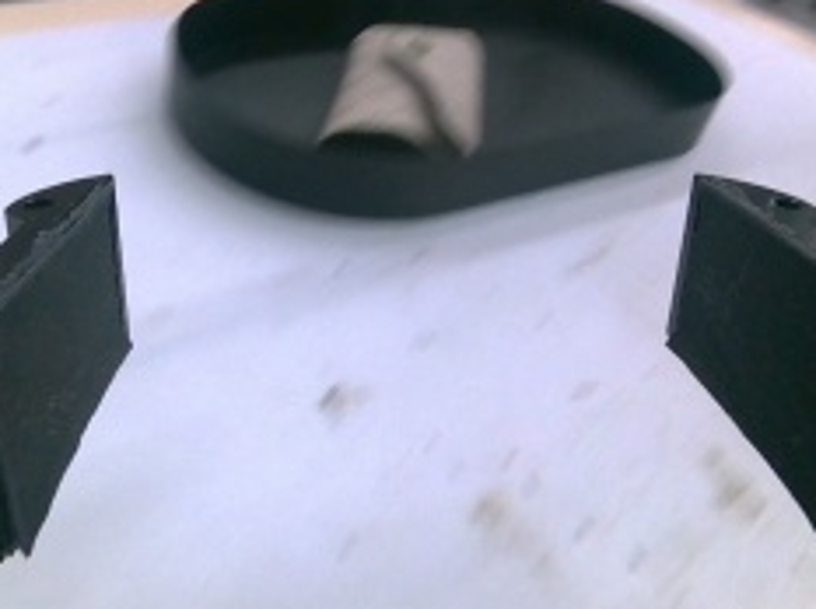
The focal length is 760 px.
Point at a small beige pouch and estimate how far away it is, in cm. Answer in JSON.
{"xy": [408, 99], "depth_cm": 30.5}
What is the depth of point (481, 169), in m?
0.29
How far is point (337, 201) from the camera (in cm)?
27.9
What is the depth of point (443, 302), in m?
0.26
